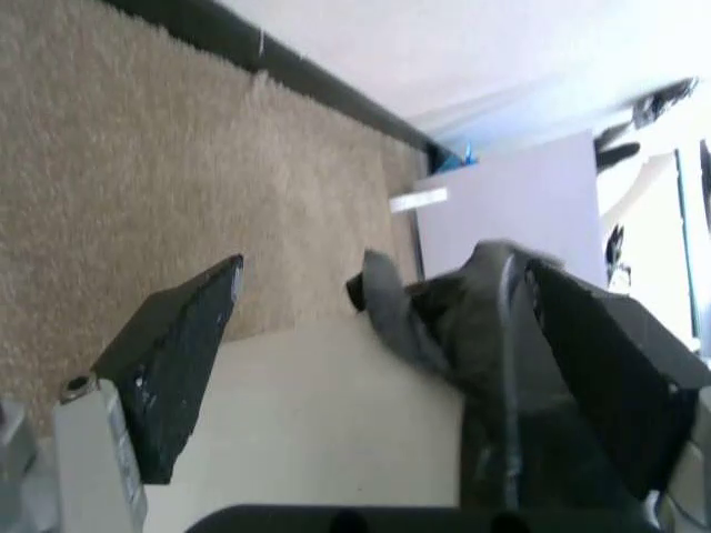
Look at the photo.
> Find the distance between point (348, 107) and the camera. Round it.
Looks like 25 in.
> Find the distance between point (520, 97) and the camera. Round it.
Looks like 33 in.
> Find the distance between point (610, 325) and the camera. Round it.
Looks like 3 in.
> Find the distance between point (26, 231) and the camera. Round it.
Looks like 9 in.
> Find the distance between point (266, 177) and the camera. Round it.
Looks like 18 in.
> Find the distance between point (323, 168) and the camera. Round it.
Looks like 23 in.
